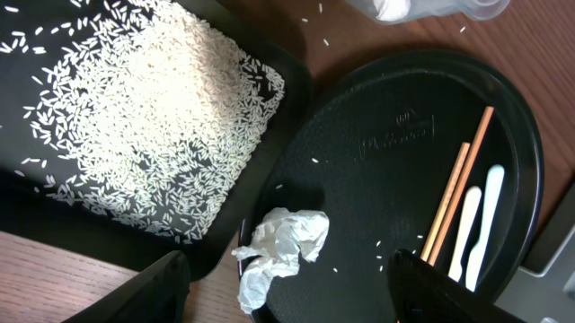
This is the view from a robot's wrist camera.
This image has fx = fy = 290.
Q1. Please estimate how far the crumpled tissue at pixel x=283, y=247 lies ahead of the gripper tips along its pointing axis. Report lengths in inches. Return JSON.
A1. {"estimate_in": 4.3}

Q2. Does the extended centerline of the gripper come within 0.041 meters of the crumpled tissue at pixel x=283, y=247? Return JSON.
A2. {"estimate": false}

